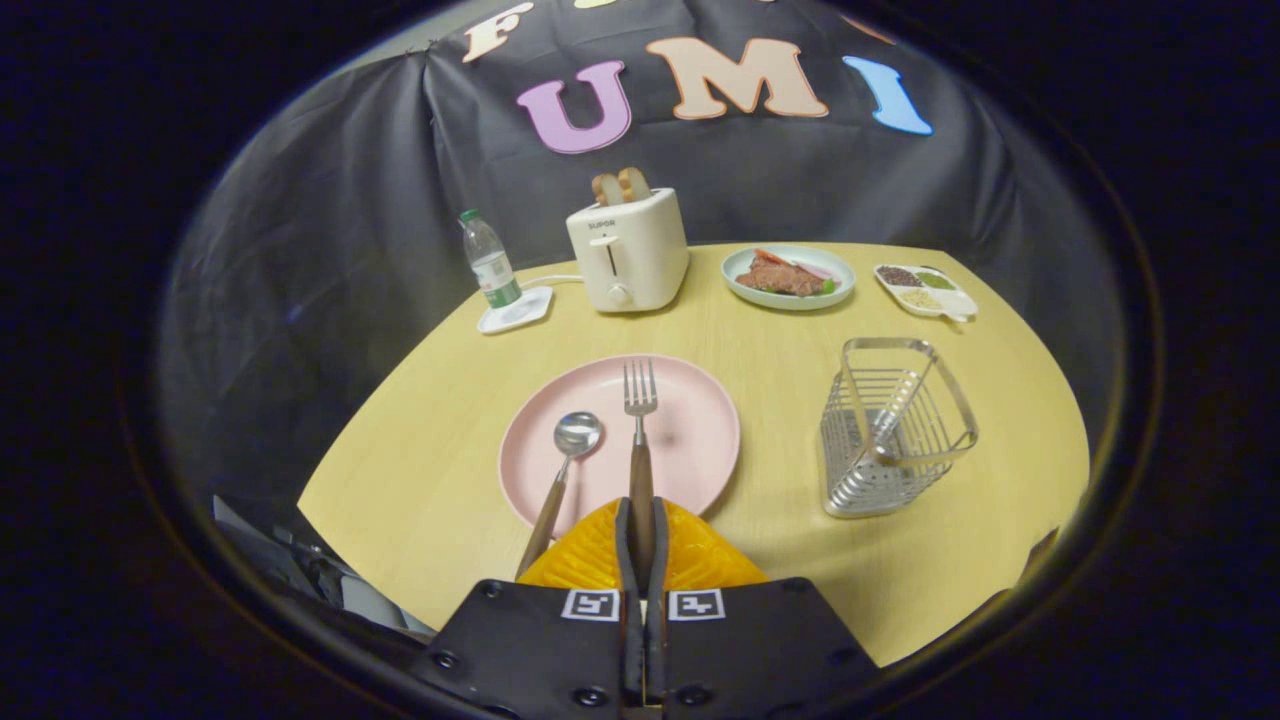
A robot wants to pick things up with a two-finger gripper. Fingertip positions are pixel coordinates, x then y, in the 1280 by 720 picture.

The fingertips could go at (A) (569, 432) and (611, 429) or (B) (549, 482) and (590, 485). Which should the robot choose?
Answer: B

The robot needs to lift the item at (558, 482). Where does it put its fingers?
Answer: [[543, 488], [592, 501]]

